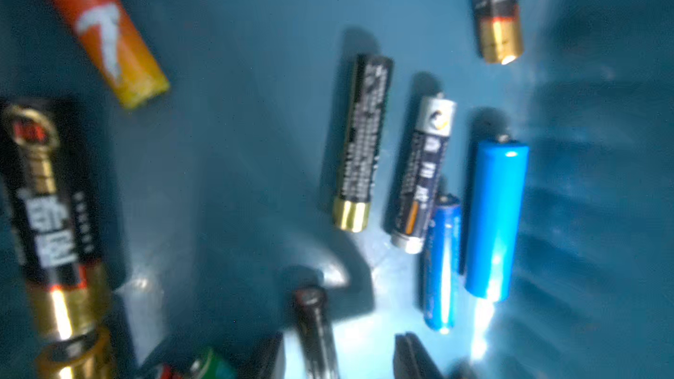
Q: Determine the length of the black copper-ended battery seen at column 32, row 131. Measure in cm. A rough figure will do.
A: 5 cm
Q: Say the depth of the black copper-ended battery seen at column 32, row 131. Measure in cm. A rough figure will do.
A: 6 cm
